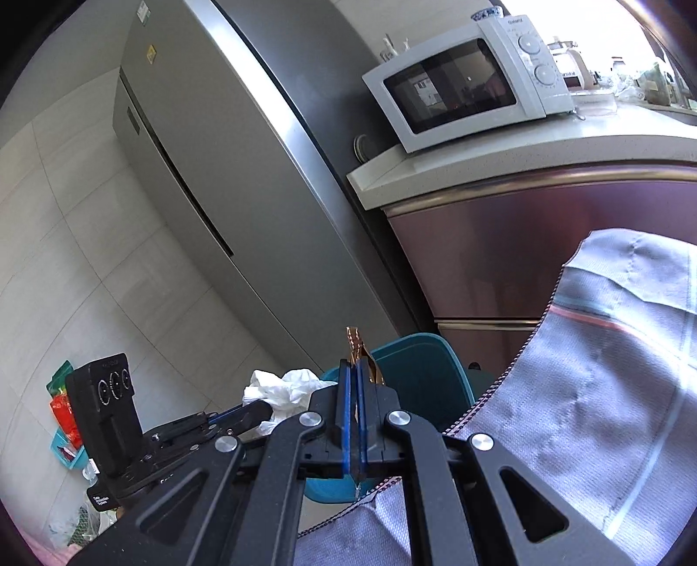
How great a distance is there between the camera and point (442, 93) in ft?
1.457

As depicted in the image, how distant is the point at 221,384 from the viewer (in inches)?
48.51

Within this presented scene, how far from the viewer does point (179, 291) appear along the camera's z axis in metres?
1.100

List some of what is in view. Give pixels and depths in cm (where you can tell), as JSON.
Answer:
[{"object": "tissue", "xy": [283, 388], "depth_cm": 19.9}, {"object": "grey checked cloth", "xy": [610, 392]}, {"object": "gold foil wrapper", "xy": [358, 348]}, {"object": "bin", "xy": [418, 370], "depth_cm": 34.2}]

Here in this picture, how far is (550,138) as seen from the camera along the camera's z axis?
0.871 ft

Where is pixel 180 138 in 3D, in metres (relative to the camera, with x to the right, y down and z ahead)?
(-0.479, -0.461, 0.538)

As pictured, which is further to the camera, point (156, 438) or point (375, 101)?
point (375, 101)

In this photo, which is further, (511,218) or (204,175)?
(204,175)

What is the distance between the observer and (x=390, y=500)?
136 mm

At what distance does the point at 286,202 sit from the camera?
528mm

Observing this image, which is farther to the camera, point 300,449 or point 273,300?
point 273,300

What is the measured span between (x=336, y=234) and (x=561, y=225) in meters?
0.429

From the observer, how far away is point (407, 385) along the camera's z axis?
0.360m

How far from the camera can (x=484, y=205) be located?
40.3 cm

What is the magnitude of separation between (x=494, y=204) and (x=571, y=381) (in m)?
0.358

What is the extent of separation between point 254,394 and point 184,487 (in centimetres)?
15.6

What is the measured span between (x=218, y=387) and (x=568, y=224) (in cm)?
149.4

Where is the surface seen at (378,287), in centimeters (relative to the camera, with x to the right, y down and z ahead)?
(6.4, -3.1, 60.4)
